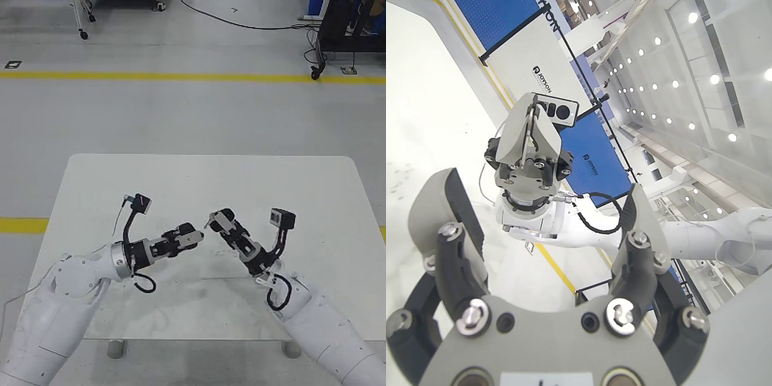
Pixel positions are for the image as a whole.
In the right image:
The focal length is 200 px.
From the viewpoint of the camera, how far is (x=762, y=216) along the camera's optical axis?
0.43m

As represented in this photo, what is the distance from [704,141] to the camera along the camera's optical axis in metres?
6.07

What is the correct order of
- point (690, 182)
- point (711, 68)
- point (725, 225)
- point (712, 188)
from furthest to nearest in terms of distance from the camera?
point (690, 182)
point (712, 188)
point (711, 68)
point (725, 225)

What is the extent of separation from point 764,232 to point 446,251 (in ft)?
1.76

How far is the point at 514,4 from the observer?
221.7 cm

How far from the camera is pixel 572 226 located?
331 mm

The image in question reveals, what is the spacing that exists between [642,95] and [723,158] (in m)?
3.26

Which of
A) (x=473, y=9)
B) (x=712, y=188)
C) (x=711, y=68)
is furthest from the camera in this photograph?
(x=712, y=188)

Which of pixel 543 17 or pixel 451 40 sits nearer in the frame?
pixel 451 40

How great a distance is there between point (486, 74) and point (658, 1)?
4.84 meters

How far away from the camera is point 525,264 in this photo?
5.217 ft

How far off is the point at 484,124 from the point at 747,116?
567.7 centimetres

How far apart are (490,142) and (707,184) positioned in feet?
22.69

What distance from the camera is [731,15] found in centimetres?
348.6

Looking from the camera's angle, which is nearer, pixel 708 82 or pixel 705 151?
pixel 708 82

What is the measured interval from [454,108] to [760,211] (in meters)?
0.71

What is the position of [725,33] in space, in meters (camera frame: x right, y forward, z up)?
(2.856, 3.811, 3.079)

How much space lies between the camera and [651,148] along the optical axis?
710.5 cm

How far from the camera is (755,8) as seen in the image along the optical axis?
3.07 m

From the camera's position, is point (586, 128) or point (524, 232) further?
point (586, 128)

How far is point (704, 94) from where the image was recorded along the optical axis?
5127 millimetres

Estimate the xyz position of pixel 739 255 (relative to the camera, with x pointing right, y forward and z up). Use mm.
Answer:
(331, 443, -129)

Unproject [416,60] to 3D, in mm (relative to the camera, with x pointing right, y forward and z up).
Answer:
(-343, 359, 281)
